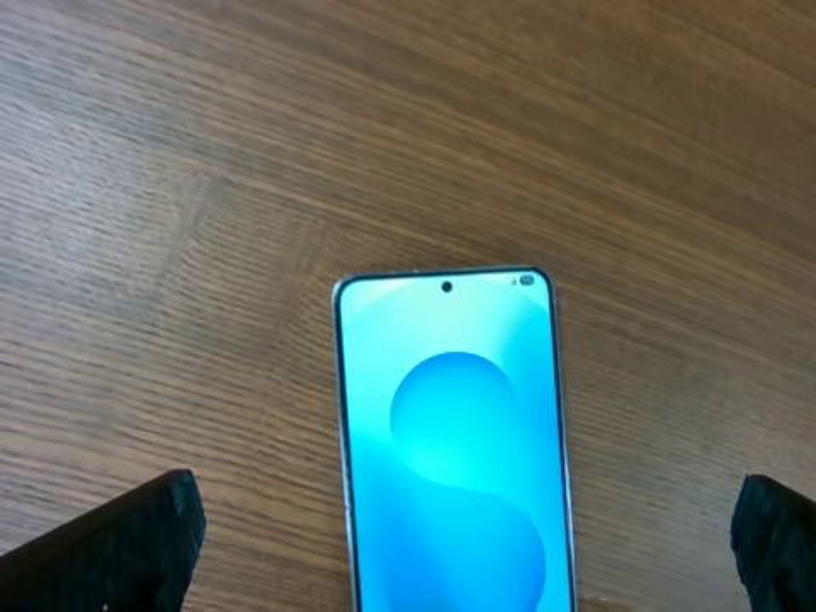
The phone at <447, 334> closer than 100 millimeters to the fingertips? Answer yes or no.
yes
